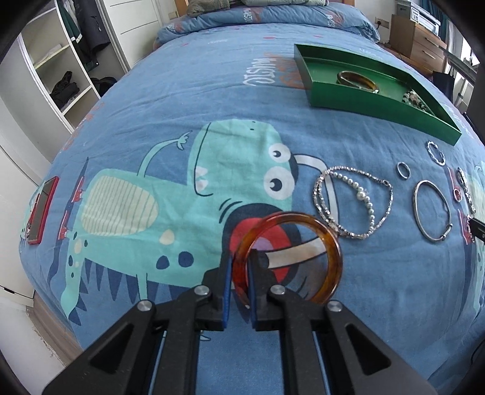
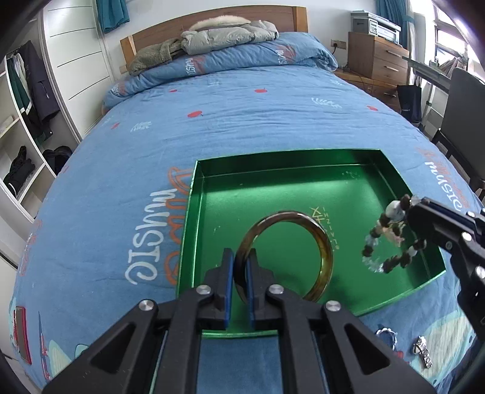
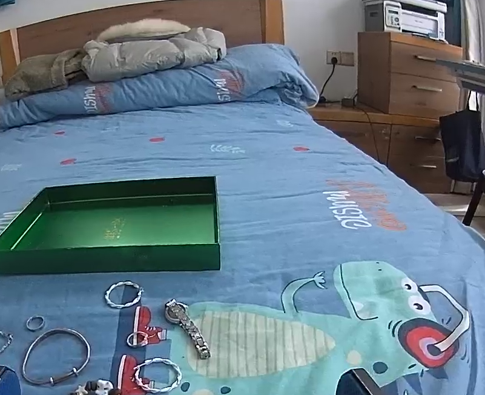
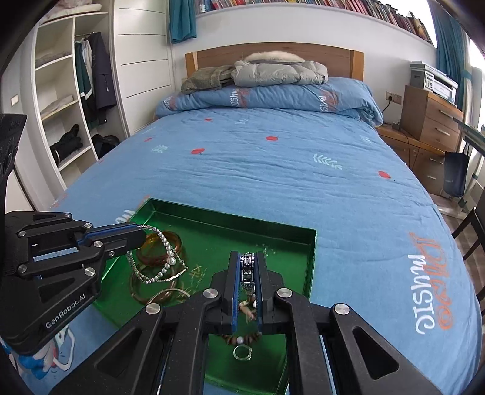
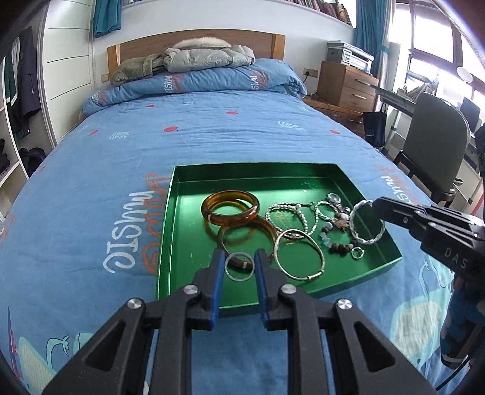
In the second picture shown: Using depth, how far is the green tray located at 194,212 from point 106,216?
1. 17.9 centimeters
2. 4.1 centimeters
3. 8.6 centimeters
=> 1.
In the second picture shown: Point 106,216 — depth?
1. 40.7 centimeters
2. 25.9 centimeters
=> 2.
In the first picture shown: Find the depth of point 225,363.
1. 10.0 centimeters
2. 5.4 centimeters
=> 1.
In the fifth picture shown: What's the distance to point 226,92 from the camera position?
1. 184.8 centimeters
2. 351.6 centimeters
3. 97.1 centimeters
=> 3.
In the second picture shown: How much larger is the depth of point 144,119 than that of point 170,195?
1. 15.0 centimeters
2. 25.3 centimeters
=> 2.
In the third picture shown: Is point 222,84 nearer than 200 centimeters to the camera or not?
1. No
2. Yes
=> 2.
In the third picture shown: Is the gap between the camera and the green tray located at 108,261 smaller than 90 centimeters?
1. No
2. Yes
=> 2.
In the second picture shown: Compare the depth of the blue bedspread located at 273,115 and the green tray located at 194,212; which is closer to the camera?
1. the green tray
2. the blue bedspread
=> 1.
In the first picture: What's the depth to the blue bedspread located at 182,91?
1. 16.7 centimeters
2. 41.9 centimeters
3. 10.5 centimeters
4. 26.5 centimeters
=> 4.
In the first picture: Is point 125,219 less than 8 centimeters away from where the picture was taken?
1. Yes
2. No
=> 2.
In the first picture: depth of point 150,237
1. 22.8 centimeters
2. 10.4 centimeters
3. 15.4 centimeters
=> 3.
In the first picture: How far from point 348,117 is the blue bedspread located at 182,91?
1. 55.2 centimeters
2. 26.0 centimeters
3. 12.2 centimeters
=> 2.
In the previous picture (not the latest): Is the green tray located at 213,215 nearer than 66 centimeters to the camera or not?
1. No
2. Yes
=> 2.
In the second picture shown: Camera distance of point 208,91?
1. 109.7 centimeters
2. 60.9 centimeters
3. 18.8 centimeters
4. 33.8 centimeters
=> 2.
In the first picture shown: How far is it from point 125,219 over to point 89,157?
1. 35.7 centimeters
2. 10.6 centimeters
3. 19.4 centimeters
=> 3.
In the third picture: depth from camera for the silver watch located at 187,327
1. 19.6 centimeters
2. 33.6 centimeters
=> 2.
